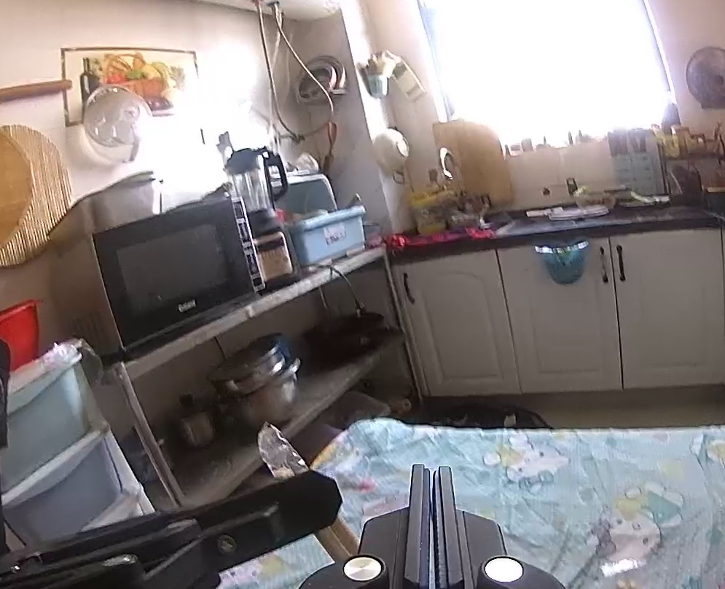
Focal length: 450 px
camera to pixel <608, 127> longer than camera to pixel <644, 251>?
Yes.
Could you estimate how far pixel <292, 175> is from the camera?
Roughly 1.63 m.
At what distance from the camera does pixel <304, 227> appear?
Roughly 1.43 m.
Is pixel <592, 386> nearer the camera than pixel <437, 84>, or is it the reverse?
Pixel <592, 386>.
